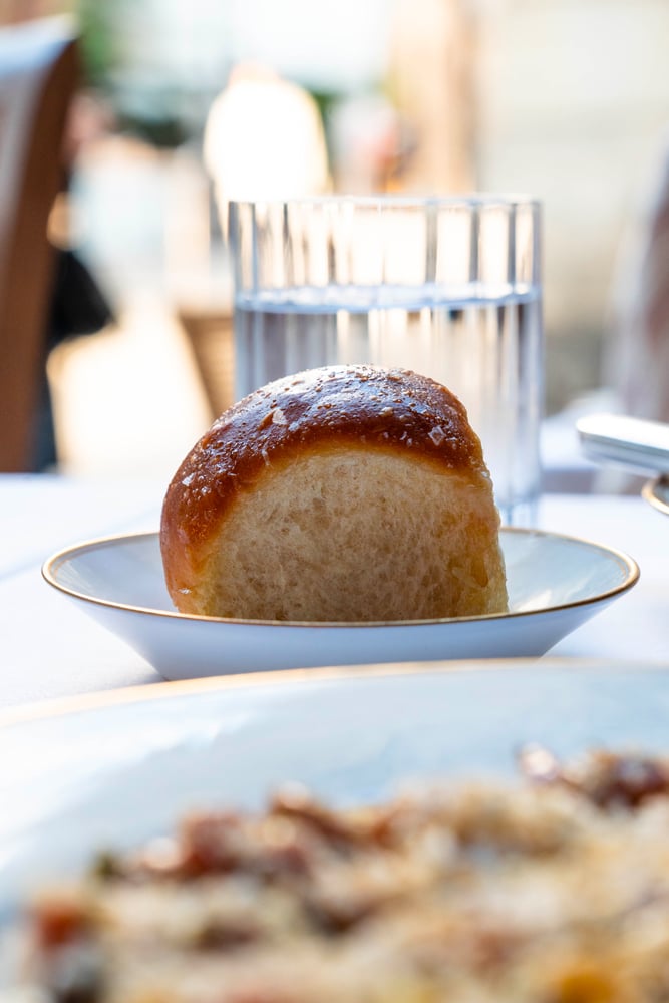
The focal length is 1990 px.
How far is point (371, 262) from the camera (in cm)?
60.4
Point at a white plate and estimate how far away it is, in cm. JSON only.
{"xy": [272, 645], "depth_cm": 41.9}
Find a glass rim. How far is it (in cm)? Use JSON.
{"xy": [401, 201], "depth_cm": 58.9}
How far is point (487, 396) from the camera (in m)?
0.600
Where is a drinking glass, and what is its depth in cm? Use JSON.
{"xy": [405, 306], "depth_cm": 59.8}
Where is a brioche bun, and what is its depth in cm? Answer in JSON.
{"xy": [335, 507], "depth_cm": 46.2}
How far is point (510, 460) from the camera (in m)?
0.599
